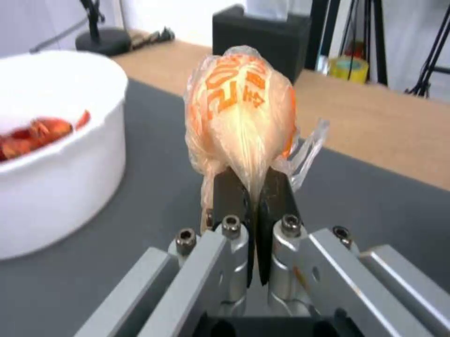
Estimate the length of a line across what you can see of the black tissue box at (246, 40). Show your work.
Real span ≈ 21.4 cm
Opposite edges: (212, 35), (307, 49)
Span in pixels = √((307 - 212)² + (49 - 35)²) = 96 px
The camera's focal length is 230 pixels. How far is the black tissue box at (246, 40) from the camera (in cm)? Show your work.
Distance from the camera = focal length × real span / span in pixels = 230 × 21.4 / 96 = 51.3 cm
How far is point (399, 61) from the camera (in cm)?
229.7
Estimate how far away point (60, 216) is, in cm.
22.0
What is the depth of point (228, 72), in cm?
12.4
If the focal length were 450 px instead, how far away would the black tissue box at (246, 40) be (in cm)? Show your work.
Distance from the camera = focal length × real span / span in pixels = 450 × 21.4 / 96 = 100.3 cm
